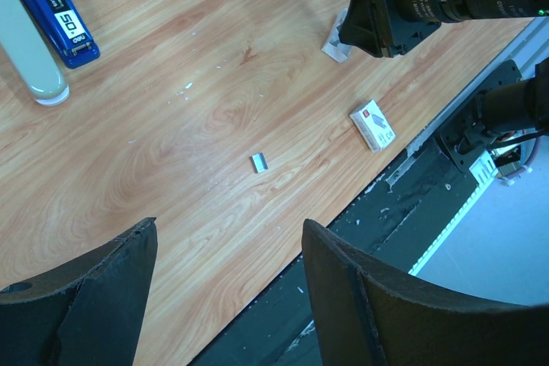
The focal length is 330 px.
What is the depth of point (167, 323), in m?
0.311
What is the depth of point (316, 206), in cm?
37.2
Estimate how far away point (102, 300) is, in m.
0.085
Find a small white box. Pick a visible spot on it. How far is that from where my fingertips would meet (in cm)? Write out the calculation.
Where the fingertips would meet: at (228, 224), depth ≈ 14.9 cm
Small white box: at (367, 117), depth ≈ 37.8 cm
Ahead = object depth - fingertip depth = 37.8 - 14.9 = 22.9 cm
Right of the fingertips ≈ 15.8 cm
Down from the fingertips ≈ -9.6 cm
Distance = √(ahead² + right² + down²) = √(22.9² + 15.8² + (-9.6)²) = 29.4 cm
